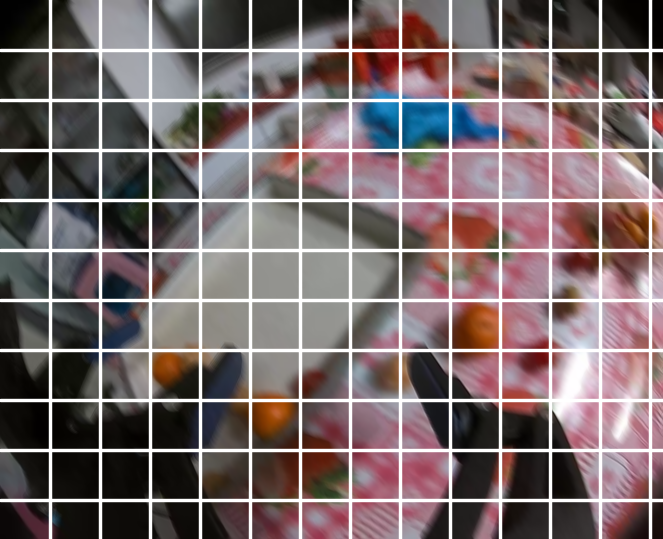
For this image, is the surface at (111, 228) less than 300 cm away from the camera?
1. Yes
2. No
1. Yes

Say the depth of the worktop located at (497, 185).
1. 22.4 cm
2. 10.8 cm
1. 22.4 cm

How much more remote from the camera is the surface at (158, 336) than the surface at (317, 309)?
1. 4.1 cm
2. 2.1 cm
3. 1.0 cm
1. 4.1 cm

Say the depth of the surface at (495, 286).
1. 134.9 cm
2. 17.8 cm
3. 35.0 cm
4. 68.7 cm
2. 17.8 cm

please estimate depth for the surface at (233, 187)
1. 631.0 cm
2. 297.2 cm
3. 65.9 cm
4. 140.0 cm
4. 140.0 cm

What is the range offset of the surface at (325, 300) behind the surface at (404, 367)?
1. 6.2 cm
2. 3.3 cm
1. 6.2 cm

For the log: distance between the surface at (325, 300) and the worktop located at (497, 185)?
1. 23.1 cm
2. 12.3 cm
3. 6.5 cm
1. 23.1 cm

